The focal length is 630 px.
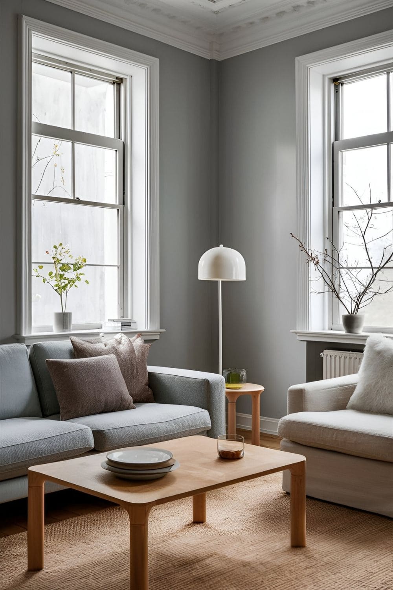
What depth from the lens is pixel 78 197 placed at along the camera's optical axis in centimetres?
455

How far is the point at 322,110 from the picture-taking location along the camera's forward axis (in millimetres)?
4773

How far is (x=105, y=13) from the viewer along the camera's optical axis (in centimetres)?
442

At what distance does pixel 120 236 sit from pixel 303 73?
182 centimetres

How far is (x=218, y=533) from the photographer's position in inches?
111

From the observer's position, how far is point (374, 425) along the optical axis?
10.1 ft

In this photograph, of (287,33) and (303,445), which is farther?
(287,33)

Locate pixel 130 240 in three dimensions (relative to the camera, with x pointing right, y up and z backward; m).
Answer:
(-0.50, 0.42, -4.84)

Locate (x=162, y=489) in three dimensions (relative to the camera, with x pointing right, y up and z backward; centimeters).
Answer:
(-12, -67, -219)

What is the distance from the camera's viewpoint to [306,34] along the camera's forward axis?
466 centimetres

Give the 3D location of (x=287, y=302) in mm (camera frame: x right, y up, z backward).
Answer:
(688, -58, -4809)

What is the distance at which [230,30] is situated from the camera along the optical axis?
4984 millimetres

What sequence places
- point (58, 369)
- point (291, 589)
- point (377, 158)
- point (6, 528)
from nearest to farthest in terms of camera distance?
point (291, 589) → point (6, 528) → point (58, 369) → point (377, 158)

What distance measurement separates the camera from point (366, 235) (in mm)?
4574

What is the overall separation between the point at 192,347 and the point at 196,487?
2.88 m

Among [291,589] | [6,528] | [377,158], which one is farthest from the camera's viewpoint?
[377,158]

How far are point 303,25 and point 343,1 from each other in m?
0.37

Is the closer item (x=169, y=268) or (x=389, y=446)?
(x=389, y=446)

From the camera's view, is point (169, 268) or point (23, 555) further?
point (169, 268)

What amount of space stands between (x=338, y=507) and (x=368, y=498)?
207mm

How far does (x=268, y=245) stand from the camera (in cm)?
493

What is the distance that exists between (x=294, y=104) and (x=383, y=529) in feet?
10.3

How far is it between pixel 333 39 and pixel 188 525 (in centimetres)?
345
